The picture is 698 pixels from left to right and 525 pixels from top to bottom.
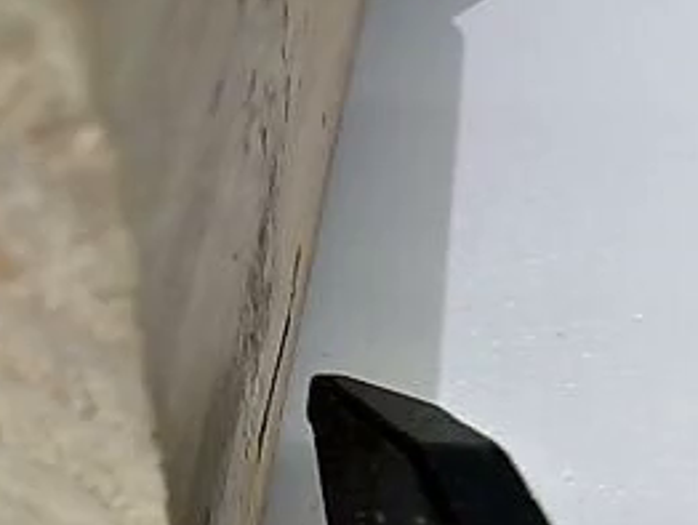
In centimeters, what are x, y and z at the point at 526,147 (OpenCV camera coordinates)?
(4.1, -2.7, 21.7)

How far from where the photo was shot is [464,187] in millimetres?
208

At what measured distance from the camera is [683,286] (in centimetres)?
18.7

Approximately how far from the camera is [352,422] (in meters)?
0.082

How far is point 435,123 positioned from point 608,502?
10.8 cm

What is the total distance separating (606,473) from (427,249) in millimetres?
62

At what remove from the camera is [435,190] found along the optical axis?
208mm

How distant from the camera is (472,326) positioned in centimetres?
17.9

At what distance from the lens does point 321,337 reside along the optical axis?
6.96 inches

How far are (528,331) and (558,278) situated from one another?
16 mm

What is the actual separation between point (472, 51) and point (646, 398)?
11.5 cm

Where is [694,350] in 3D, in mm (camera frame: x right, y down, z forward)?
(64, 18, 176)

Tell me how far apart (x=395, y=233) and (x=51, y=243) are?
0.501 feet

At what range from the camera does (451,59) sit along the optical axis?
0.242 meters

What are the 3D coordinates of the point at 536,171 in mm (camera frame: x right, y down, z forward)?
(43, -21, 212)

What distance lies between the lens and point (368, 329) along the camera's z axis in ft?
0.586

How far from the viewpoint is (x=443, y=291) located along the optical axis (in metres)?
0.186
